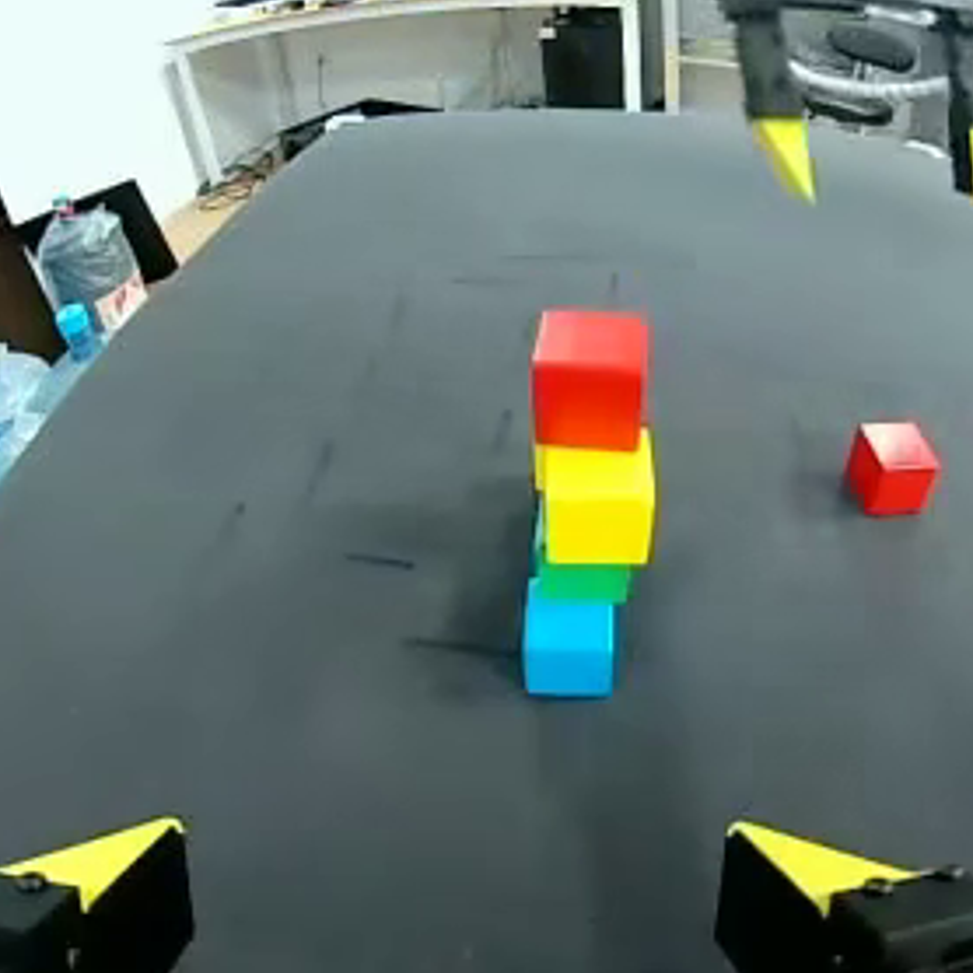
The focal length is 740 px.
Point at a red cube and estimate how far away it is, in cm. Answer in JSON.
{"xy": [593, 355], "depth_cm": 19.3}
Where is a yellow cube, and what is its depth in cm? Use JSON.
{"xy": [600, 495], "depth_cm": 20.2}
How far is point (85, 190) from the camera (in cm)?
184.3
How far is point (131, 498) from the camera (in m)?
0.360
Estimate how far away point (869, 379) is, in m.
0.352
